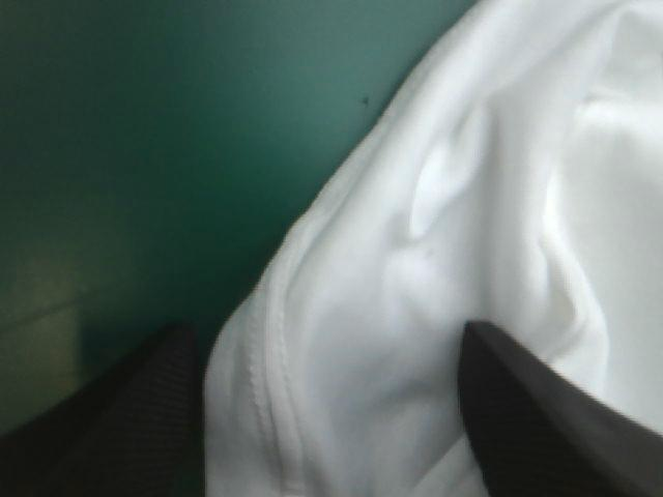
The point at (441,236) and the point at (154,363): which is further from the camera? The point at (441,236)
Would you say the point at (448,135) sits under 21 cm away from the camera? Yes
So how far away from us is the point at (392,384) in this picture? 12.4 cm
